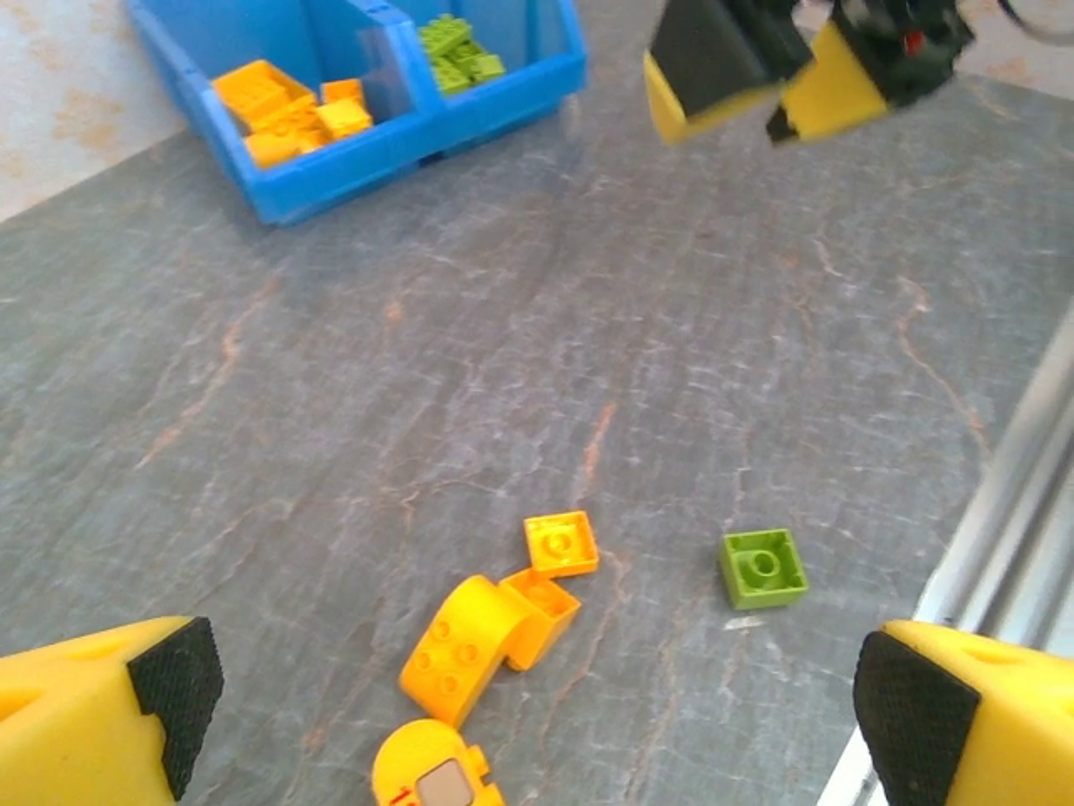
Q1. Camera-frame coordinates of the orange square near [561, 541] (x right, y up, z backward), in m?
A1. (0.017, -0.070, -0.338)

